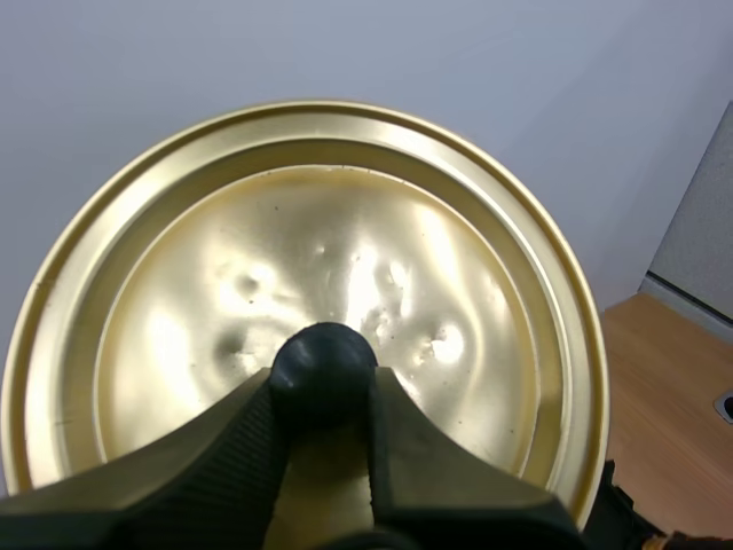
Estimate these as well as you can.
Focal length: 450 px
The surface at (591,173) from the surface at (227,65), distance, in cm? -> 40.2 centimeters
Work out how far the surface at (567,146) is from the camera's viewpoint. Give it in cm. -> 43.5 centimeters
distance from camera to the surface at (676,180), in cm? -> 59.1 centimeters
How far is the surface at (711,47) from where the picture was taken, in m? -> 0.463 meters
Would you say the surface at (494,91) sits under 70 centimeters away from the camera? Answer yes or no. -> Yes
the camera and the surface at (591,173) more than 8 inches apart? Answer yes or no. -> Yes
